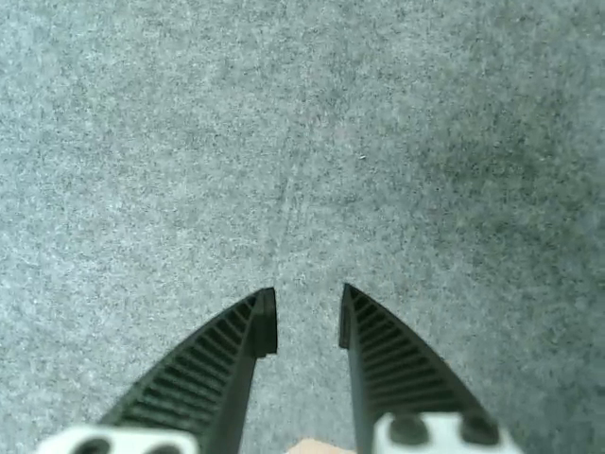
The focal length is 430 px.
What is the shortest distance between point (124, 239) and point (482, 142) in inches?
8.00

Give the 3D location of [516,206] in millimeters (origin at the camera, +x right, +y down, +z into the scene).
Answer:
(123, -9, 239)

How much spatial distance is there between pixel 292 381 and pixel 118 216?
132 mm

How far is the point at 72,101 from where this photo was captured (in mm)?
235

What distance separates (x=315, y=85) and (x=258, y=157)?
5.0cm

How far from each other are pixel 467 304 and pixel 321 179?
10.9cm

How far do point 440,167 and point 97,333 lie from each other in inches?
8.22

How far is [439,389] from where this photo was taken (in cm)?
8.5

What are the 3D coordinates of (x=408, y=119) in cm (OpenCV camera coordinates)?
(6.3, -5.6, 23.5)

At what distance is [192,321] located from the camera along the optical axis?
0.774 feet

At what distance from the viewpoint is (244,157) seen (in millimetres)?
237

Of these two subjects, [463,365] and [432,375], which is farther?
[463,365]

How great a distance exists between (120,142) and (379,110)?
5.64 inches

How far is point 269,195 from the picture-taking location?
23.9 cm

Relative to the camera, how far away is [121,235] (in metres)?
0.24

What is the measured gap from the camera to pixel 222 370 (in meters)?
0.10

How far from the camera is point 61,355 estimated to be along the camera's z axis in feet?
0.78

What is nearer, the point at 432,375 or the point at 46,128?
the point at 432,375

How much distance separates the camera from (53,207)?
0.24 metres

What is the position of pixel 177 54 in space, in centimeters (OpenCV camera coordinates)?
(-6.3, -9.1, 23.3)

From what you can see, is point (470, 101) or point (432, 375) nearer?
point (432, 375)
